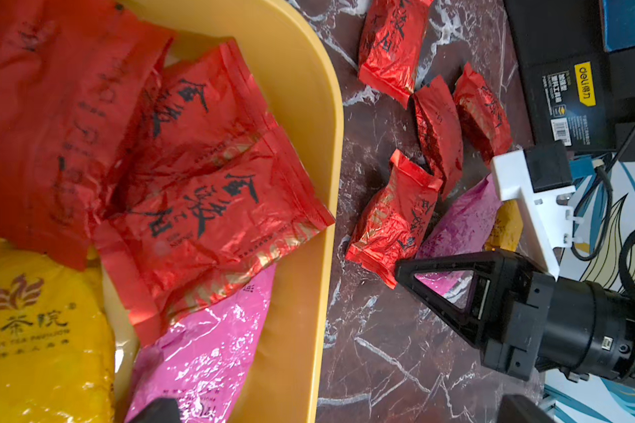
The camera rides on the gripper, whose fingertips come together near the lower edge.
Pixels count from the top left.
[request] Tell me whether the pink sachet located at (193,367) is left or right of the end effector.
[reply] left
